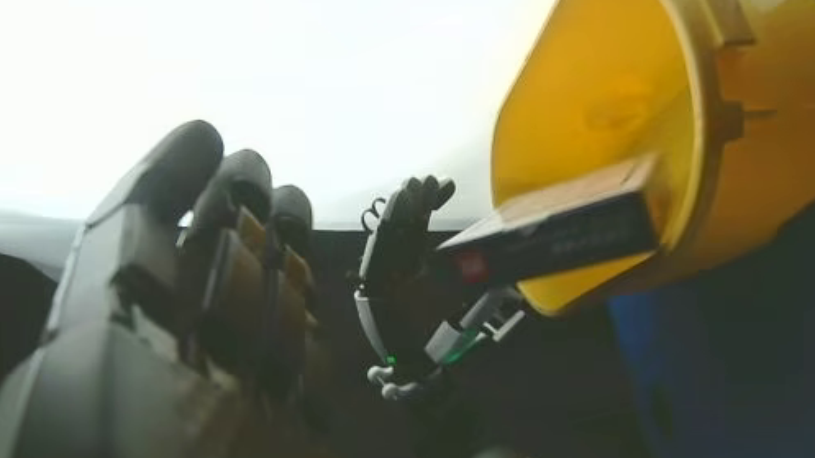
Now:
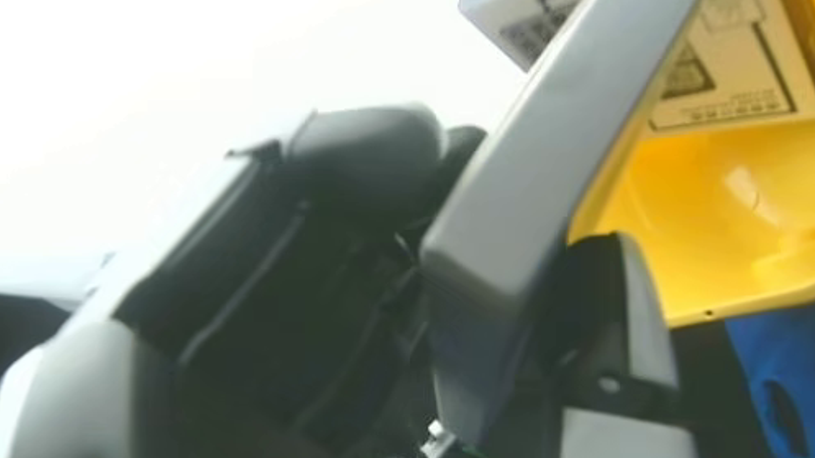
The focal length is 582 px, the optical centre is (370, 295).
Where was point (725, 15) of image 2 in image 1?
hidden
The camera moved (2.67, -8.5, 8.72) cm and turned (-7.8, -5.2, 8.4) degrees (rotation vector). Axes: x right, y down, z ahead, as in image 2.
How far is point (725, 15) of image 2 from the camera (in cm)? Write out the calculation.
Match in image 1: hidden, so can't triangulate
Depth ≈ 21.0 cm
